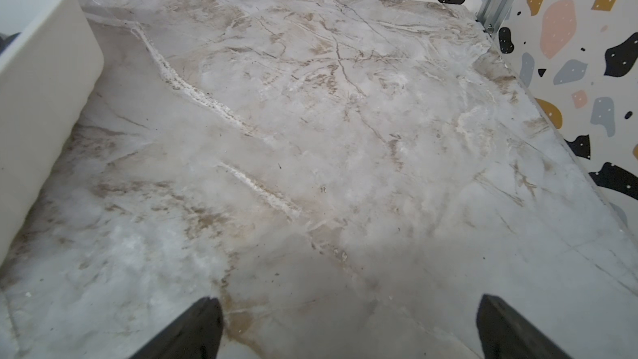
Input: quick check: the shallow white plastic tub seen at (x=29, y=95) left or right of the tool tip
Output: Left
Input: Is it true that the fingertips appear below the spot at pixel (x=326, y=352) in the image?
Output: No
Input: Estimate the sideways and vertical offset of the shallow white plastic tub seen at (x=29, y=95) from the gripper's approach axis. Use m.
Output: 0.183 m left, then 0.048 m up
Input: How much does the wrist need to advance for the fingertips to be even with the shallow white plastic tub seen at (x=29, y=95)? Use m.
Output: 0.087 m
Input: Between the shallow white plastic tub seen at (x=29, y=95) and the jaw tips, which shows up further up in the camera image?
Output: The shallow white plastic tub seen at (x=29, y=95)
